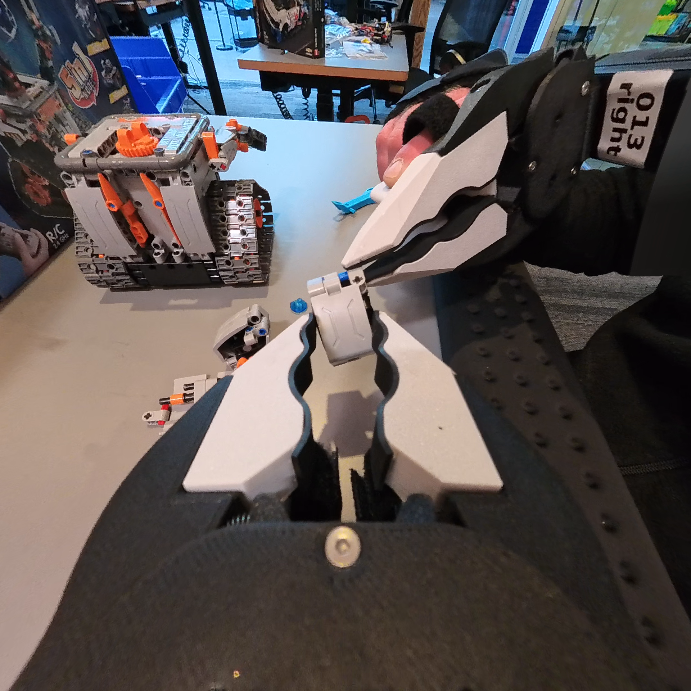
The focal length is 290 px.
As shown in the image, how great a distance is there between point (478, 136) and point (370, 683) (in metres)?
0.180

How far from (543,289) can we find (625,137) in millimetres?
1552

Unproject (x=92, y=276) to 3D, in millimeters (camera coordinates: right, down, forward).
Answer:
(-222, -61, 254)

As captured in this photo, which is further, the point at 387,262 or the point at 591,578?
the point at 387,262

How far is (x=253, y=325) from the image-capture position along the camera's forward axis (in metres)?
0.210

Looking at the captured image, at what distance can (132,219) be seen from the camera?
232 mm

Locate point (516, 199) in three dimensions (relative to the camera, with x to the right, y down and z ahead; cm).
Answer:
(9.8, -8.4, 16.7)

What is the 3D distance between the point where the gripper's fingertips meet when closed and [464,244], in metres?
0.079

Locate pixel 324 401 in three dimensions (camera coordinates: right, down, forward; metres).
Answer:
(-0.016, 0.043, 0.220)

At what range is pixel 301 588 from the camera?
44 millimetres

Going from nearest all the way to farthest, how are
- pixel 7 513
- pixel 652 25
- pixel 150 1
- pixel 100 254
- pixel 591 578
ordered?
1. pixel 591 578
2. pixel 7 513
3. pixel 100 254
4. pixel 150 1
5. pixel 652 25

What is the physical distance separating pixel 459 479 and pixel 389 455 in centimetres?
1.6

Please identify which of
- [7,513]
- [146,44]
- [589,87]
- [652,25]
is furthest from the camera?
[652,25]

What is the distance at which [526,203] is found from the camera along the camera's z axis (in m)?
0.169

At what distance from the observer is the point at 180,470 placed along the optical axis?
0.065m

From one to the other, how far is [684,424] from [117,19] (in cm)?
328.1

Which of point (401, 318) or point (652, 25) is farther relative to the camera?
point (652, 25)

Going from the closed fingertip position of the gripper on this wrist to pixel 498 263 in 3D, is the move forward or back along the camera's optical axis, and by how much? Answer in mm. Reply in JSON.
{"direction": "forward", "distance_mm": 138}

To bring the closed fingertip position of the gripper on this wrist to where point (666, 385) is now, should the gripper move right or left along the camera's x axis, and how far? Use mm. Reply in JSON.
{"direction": "right", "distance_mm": 237}

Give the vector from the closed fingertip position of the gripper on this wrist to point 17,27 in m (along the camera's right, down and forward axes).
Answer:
(-0.289, -0.265, 0.104)

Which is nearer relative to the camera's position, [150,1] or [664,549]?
[664,549]

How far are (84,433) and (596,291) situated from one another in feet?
6.257

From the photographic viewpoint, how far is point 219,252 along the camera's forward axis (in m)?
0.254

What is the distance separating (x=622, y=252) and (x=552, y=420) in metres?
0.260

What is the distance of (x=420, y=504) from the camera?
0.191 feet

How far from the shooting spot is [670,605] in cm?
13.9

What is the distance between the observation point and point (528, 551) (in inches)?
2.04
